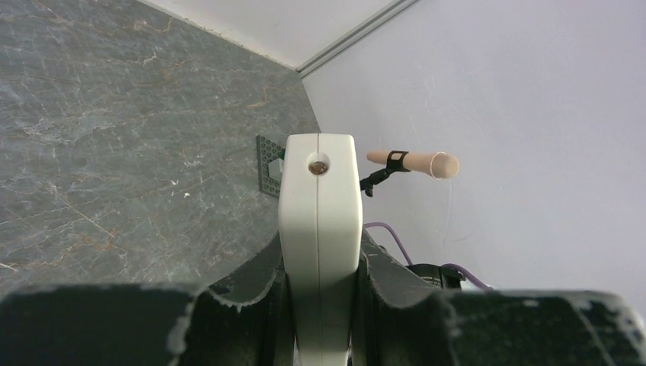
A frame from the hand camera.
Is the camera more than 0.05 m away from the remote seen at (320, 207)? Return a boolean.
true
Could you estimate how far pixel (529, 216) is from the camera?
Its depth is about 0.737 m.
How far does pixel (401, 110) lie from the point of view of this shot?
It's 0.873 m away.
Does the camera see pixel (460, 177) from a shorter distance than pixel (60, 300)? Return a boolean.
false
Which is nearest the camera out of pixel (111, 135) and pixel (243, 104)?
Pixel (111, 135) sits closer.
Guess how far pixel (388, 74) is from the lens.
Its depth is about 0.890 m.
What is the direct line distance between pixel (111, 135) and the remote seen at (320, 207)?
0.447 m
